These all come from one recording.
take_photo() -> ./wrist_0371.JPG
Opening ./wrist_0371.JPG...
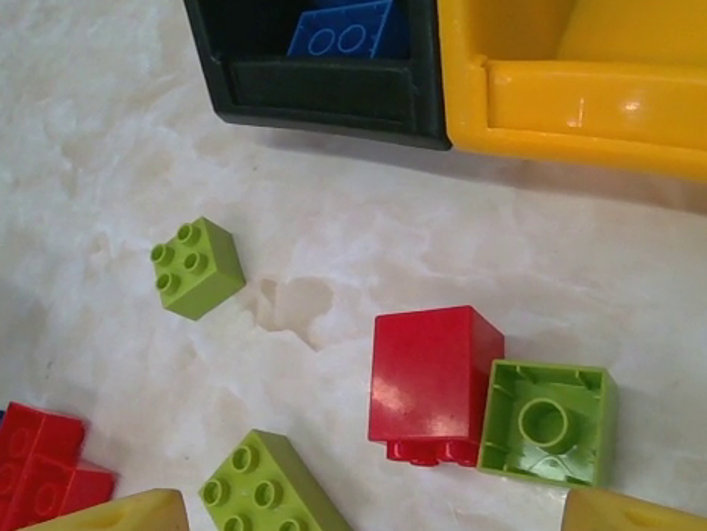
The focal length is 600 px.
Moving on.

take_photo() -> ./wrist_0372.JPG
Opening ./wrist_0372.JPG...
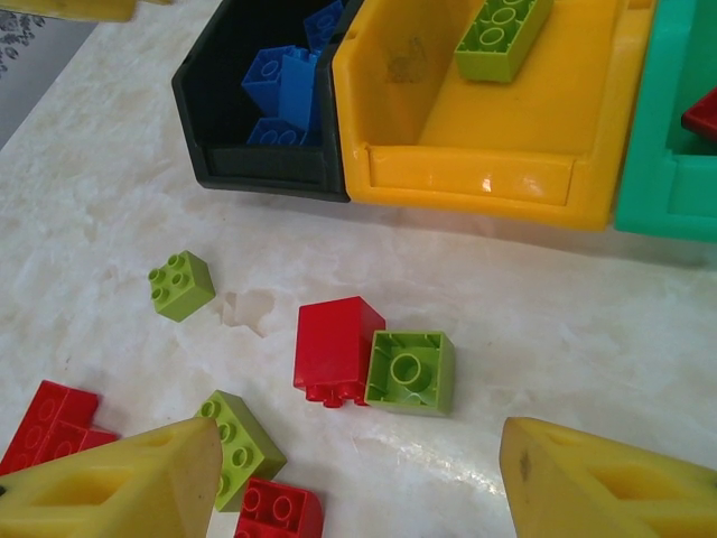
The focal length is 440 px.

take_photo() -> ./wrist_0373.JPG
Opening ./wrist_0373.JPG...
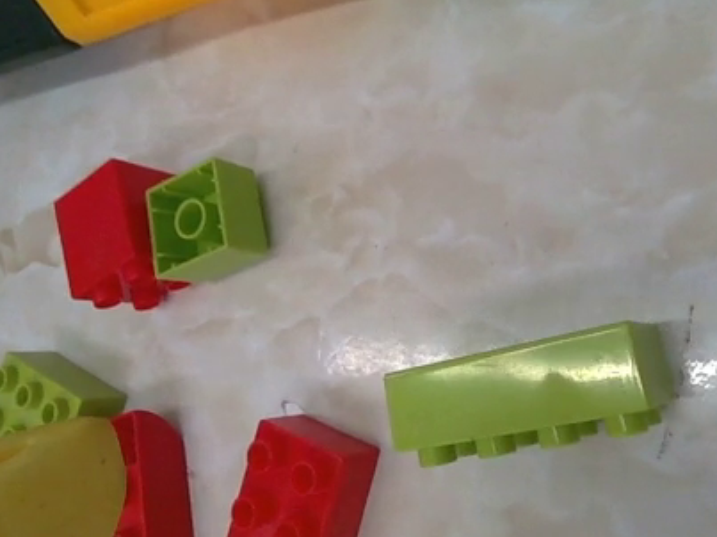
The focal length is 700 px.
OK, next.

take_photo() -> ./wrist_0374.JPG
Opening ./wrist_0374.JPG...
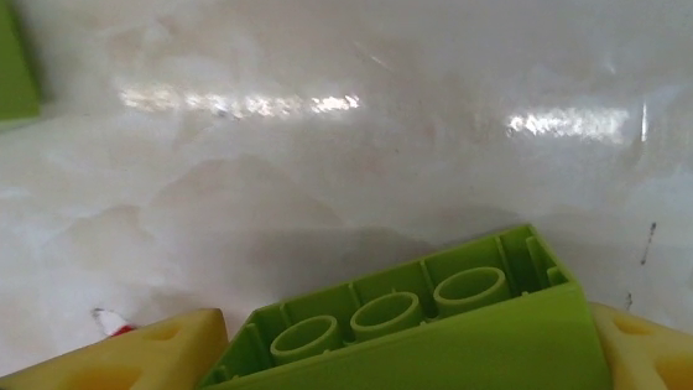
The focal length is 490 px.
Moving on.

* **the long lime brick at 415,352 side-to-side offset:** Right by 0.5 centimeters
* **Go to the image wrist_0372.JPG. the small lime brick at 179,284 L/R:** Left
